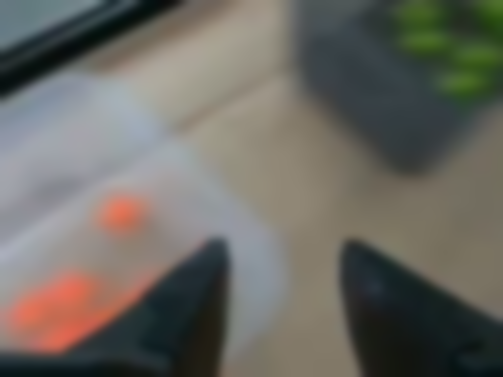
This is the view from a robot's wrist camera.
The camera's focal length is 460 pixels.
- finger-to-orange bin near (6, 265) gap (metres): 0.202
